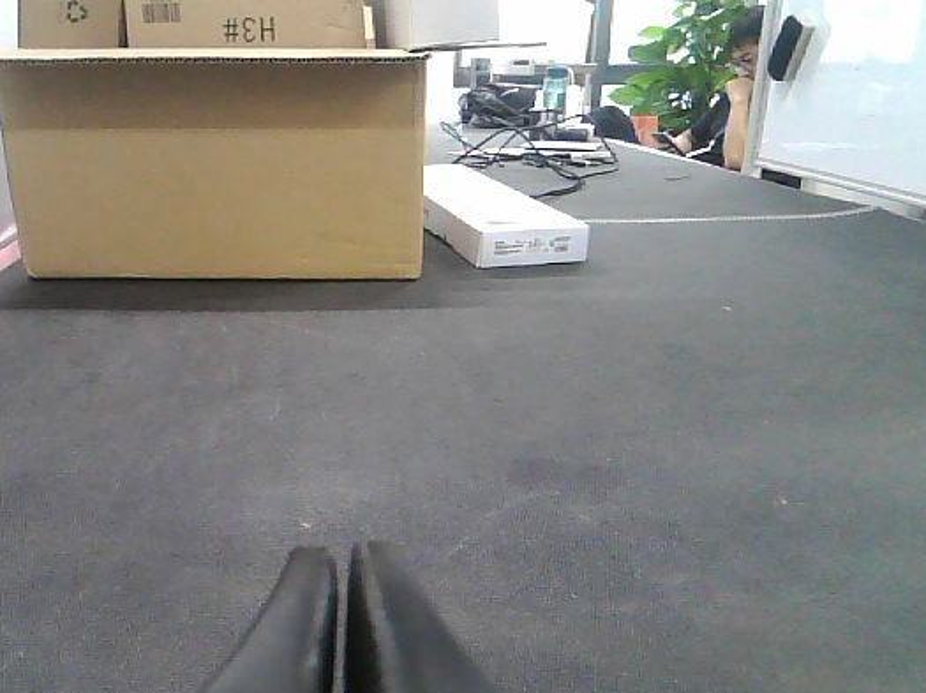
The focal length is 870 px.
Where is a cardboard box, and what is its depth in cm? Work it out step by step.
Location: (161, 163)
Endpoints: (7, 163), (422, 163)
Apparent span = 422 - 7 = 415 px
Actual span ≈ 44.4 cm
Distance = focal length · actual span / apparent span = 870 · 44.4 / 415 = 93.1 cm
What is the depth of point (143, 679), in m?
0.370
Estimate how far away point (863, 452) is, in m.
0.571
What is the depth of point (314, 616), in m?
0.095
